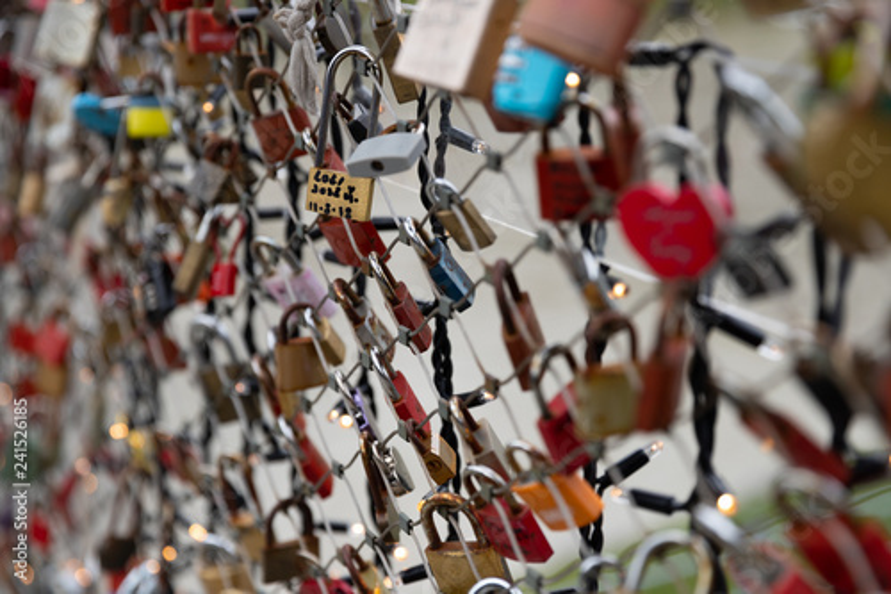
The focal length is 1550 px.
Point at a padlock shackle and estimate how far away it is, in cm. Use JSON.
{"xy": [332, 90], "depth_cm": 85.3}
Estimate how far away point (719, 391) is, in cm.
69.9
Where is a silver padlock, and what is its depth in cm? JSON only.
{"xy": [387, 152], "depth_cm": 77.9}
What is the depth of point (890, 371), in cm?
61.5
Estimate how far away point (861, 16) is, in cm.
61.1
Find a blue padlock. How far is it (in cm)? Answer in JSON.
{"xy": [442, 266], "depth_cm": 83.2}
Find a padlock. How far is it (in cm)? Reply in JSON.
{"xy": [672, 211], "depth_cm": 65.0}
